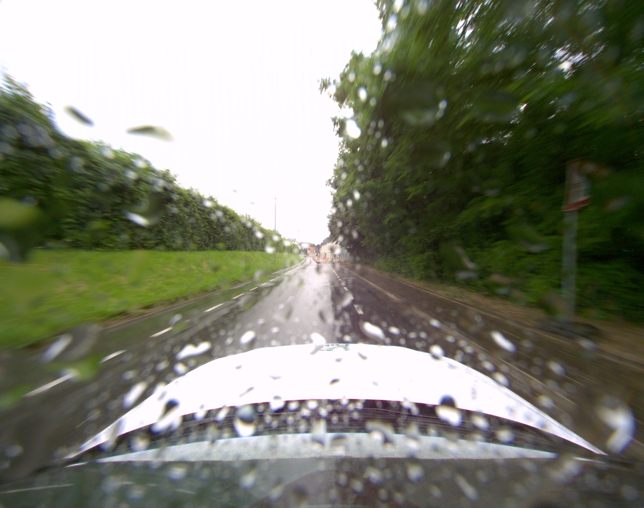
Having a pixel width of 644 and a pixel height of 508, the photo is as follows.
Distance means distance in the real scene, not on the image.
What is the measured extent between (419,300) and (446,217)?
3043 millimetres

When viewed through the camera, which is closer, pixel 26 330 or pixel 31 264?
pixel 26 330

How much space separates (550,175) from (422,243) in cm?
526

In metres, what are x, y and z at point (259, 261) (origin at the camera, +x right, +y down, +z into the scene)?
(-6.27, 0.82, 22.46)

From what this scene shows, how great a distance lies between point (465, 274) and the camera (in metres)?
7.89

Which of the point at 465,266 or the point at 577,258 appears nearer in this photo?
the point at 577,258

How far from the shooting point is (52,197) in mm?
7254

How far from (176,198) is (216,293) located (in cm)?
629

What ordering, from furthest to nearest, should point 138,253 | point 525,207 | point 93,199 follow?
point 138,253 → point 93,199 → point 525,207

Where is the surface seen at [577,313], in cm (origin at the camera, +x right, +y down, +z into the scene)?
(530, 128, 508)

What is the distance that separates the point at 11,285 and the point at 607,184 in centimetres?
1120

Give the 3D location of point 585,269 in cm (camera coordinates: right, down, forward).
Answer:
(523, 35, 487)

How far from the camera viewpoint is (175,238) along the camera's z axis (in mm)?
13314

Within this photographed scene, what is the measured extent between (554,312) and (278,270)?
2207cm

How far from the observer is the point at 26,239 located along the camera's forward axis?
710 centimetres

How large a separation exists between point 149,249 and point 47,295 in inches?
281

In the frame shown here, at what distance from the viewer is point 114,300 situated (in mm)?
6059

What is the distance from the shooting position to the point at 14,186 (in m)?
6.27

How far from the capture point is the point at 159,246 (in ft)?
39.8

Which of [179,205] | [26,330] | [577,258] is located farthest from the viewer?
[179,205]

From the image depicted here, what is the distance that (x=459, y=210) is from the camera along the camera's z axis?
339 inches

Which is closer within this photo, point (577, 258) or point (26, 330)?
point (26, 330)

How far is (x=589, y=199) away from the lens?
4185mm
